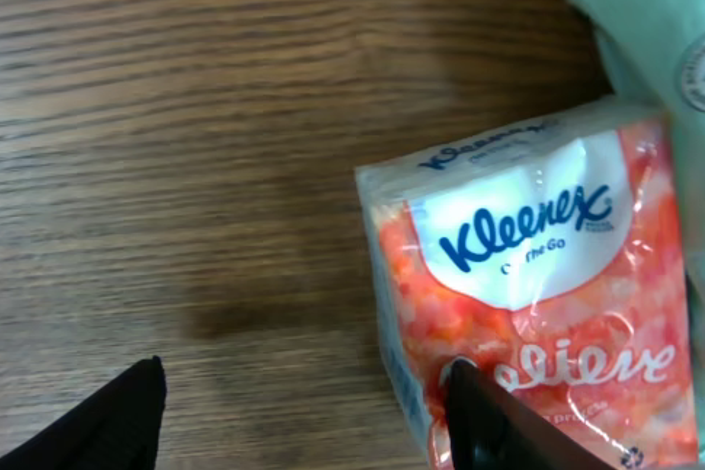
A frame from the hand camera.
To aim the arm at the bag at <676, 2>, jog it 0.059 metres to the right and 0.070 metres up.
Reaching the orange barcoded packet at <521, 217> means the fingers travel 0.038 metres to the right, 0.035 metres up and 0.004 metres forward.
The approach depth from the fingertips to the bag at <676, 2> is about 0.010 metres.
